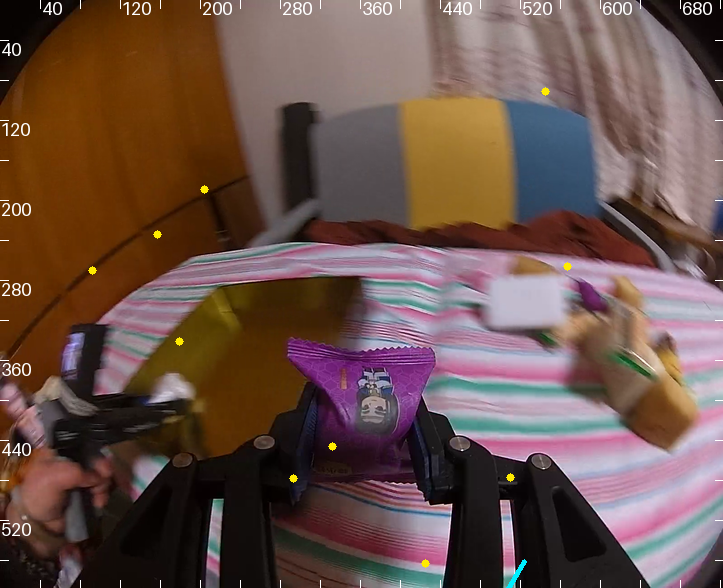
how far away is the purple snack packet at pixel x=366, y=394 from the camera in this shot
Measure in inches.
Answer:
3.7 inches
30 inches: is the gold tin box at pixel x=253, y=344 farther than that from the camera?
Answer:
no
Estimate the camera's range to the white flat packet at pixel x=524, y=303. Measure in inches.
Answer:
10.8 inches
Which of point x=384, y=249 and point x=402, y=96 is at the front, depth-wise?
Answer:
point x=384, y=249
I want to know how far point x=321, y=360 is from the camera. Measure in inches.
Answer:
4.1 inches
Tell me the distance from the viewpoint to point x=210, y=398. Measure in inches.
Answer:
11.7 inches
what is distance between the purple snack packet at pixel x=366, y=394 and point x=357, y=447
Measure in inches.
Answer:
0.7 inches
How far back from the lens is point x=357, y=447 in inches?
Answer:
3.4 inches
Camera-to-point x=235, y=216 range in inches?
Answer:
49.5 inches
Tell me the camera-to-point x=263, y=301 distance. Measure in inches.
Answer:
16.5 inches
